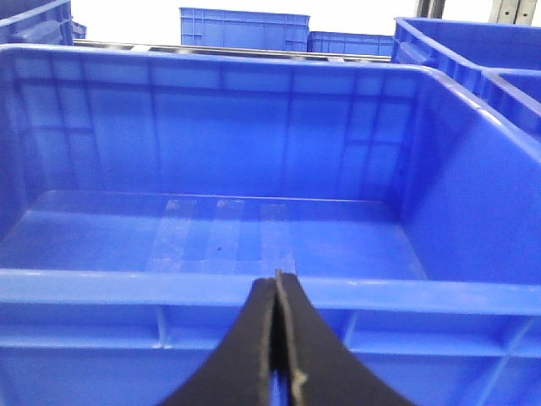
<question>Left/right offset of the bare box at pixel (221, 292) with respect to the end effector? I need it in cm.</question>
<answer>1.7 centimetres to the left</answer>
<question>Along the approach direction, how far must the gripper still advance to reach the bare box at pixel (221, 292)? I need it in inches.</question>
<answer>0.6 inches</answer>
